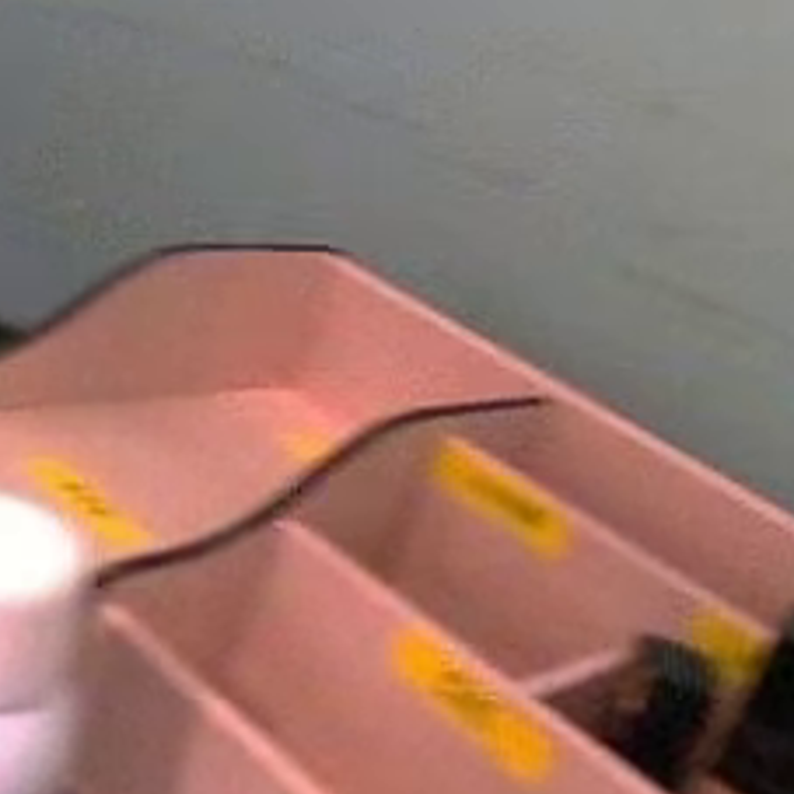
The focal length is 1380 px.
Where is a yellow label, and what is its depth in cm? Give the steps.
Pixel: (428, 662)
Endpoints: (398, 636), (549, 772)
Span in pixels = √((549 - 398)² + (772 - 636)²) = 203 px
Actual span ≈ 5.0 cm
Distance from the camera = focal length × actual span / span in pixels = 1380 × 5.0 / 203 = 34.0 cm
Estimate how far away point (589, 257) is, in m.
0.526
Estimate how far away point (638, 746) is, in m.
0.321
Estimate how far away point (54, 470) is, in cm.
40.1
